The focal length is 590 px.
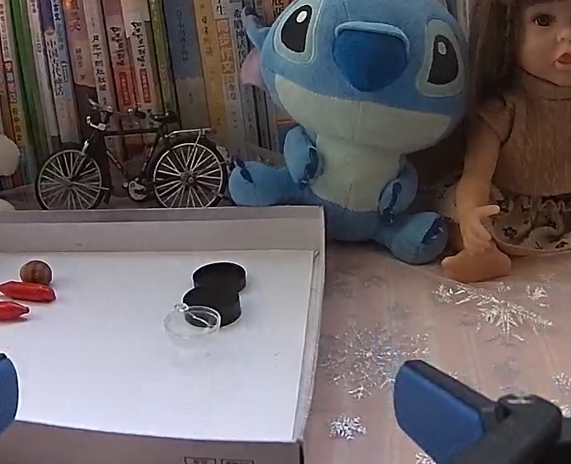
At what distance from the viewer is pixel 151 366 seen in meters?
0.303

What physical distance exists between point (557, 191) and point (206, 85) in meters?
0.322

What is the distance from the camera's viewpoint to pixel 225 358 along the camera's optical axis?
0.307 metres

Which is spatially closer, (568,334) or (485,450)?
(485,450)

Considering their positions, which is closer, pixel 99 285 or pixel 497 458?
pixel 497 458

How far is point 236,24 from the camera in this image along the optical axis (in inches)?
19.53

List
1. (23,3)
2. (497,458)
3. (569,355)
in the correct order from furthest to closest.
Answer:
(23,3)
(569,355)
(497,458)

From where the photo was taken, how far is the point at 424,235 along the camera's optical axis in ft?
1.264

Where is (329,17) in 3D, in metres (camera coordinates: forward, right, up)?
(0.363, 0.031, 0.136)

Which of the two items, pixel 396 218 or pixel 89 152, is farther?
pixel 89 152

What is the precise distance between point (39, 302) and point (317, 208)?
195 mm

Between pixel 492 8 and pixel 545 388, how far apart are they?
24.0cm

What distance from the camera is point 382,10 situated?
0.357 m

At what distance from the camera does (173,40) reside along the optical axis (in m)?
0.522

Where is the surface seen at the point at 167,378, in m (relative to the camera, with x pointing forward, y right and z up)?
(0.294, -0.059, -0.075)

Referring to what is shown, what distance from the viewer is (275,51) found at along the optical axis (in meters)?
0.396

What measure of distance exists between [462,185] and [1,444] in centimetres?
31.9

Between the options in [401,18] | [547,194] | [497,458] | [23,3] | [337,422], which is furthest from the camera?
[23,3]

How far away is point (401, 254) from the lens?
39.5cm

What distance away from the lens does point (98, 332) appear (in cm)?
33.1

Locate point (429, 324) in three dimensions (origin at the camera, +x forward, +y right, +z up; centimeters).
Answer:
(32.5, 8.1, -5.1)

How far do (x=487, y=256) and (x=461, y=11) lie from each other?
230 millimetres

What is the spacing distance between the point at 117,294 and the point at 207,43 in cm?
26.3
